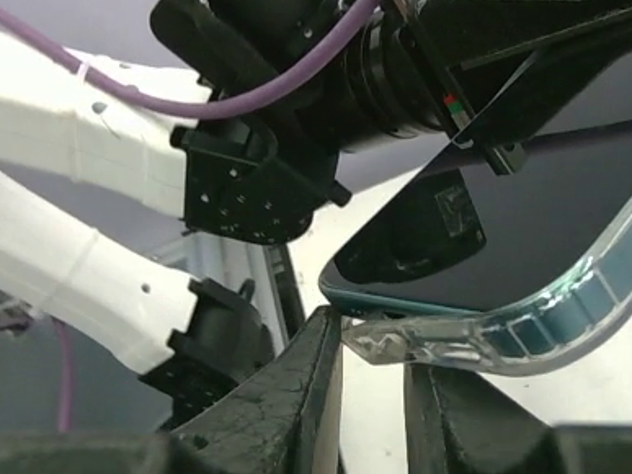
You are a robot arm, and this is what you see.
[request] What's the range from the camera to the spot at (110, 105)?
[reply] The spot at (110, 105) appears at a camera distance of 0.317 meters.
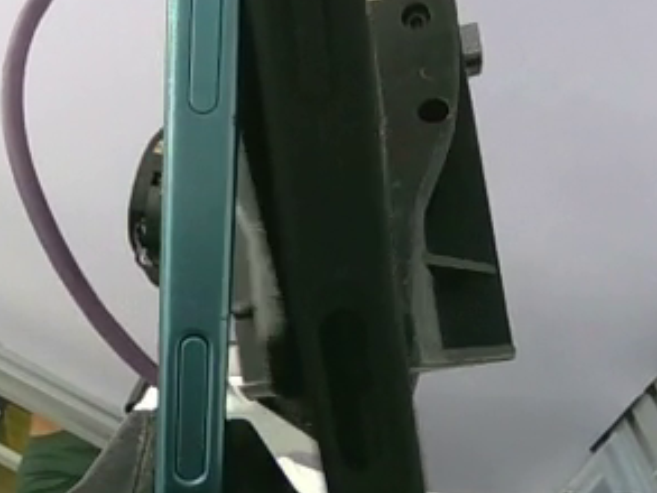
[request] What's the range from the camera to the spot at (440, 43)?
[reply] The spot at (440, 43) appears at a camera distance of 0.239 meters.
